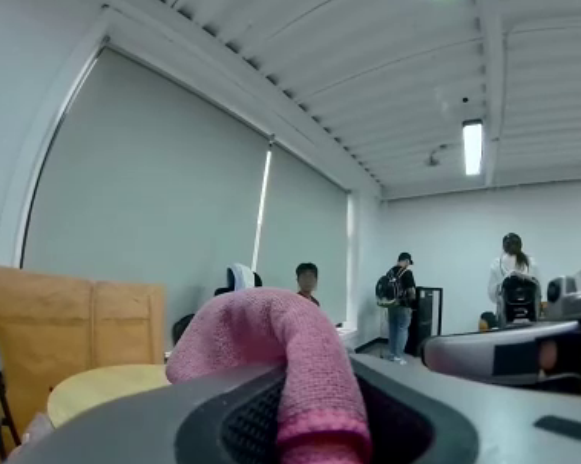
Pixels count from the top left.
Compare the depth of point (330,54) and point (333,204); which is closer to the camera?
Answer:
Point (330,54).
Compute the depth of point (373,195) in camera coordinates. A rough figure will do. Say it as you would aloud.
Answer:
Three hundred ninety-one centimetres.
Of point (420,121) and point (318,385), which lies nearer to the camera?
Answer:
Point (318,385).
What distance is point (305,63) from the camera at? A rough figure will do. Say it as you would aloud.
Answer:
One hundred eighty-one centimetres.
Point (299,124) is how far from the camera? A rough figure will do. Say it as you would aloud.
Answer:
Two hundred forty-four centimetres.
